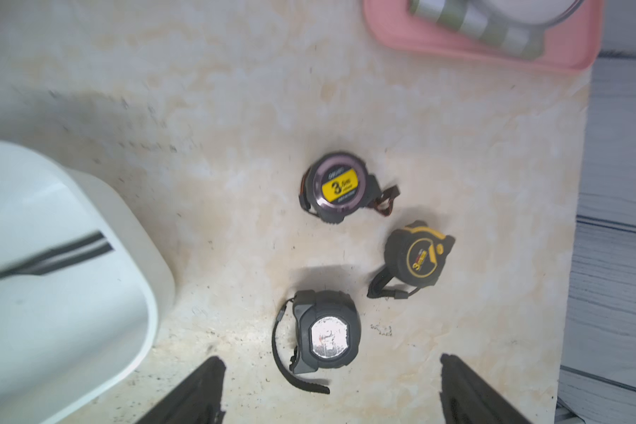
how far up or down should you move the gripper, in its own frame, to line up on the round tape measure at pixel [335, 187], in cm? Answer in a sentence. The up/down offset of the round tape measure at pixel [335, 187] from the tool axis, in the end effector's frame, is 2.2 centimetres up.
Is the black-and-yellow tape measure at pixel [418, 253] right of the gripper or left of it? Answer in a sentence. Relative to the gripper, the black-and-yellow tape measure at pixel [418, 253] is on the right.
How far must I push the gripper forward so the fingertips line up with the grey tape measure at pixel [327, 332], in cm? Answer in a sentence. Looking down the gripper's axis, the fingertips are behind the grey tape measure at pixel [327, 332] by 9.2 centimetres.
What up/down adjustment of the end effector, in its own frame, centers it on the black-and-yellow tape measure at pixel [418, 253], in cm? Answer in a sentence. For the arm to point straight at the black-and-yellow tape measure at pixel [418, 253], its up/down shift in gripper coordinates is 4.3 centimetres down.
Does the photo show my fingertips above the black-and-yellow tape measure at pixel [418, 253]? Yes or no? No.
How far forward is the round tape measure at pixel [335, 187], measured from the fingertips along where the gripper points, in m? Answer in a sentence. Along the gripper's pointing direction, the round tape measure at pixel [335, 187] lies ahead of the fingertips by 0.139 metres.
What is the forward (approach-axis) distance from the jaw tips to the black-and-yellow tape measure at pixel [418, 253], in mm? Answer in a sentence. Depth-wise, along the approach, the black-and-yellow tape measure at pixel [418, 253] lies in front of the fingers by 141 millimetres.
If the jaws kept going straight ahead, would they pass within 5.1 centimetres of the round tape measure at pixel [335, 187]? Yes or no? Yes.
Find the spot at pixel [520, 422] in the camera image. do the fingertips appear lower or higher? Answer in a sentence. The fingertips are higher in the camera image.
